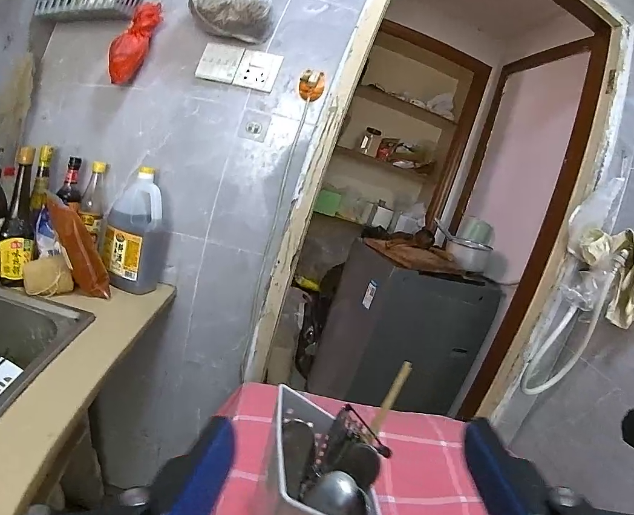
> how far away is the spot at pixel (581, 454) from the camera in this shot
Use a full sentence.
In this image, the depth of the spot at pixel (581, 454) is roughly 27.4 inches.
> What depth does the camera see the utensil caddy at (317, 514) at? Use a full sentence.
The utensil caddy at (317, 514) is at a depth of 6.7 inches.
> How far is the spot at pixel (484, 178) from where the picture was taken? Use a full sentence.
The camera is separated from the spot at pixel (484, 178) by 70.1 inches.
> Seen from the camera, which is farther off, the spot at pixel (576, 390) or the spot at pixel (375, 123)? Use a full sentence.
Checking the spot at pixel (576, 390) against the spot at pixel (375, 123), the farther from the camera turns out to be the spot at pixel (375, 123).
> Let me know the depth of the spot at pixel (177, 130). Use a full sentence.
The spot at pixel (177, 130) appears at a camera distance of 29.0 inches.
> Estimate how far from the lens the spot at pixel (618, 285) is. Use a full sentence.
Relative to the camera, the spot at pixel (618, 285) sits at a depth of 27.6 inches.
> distance from camera to the spot at pixel (175, 259)? Use a full sentence.
In this image, the depth of the spot at pixel (175, 259) is roughly 31.4 inches.
